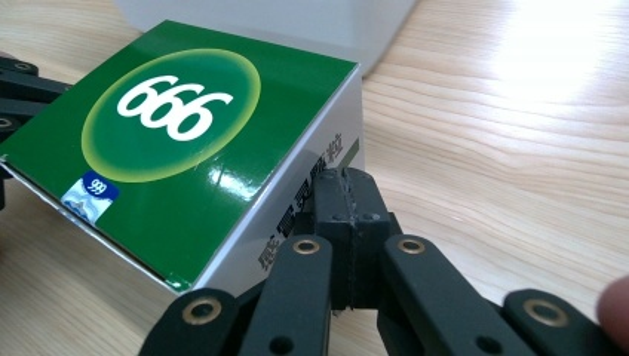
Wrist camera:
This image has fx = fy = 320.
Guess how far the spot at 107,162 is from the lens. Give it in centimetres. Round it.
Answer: 11 centimetres
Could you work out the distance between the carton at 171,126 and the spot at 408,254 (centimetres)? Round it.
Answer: 7 centimetres
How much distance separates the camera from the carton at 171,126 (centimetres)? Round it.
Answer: 9 centimetres
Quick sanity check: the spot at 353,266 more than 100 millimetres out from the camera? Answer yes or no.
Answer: No
